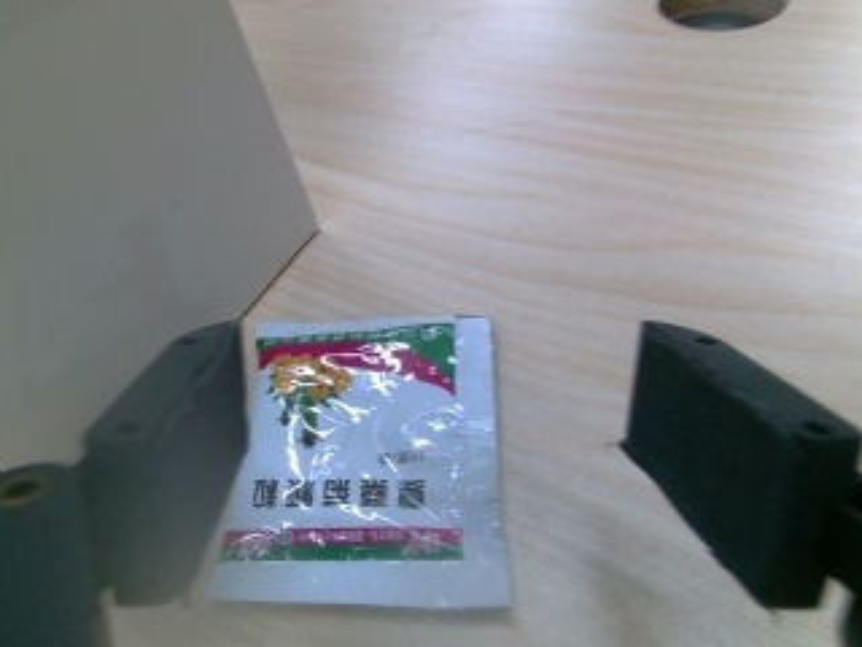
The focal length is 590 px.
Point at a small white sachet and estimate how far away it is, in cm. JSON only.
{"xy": [378, 456], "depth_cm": 15.1}
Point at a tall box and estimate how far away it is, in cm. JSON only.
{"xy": [47, 203], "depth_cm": 12.9}
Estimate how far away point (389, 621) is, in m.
0.133
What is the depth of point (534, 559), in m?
0.134
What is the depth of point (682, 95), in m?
0.220
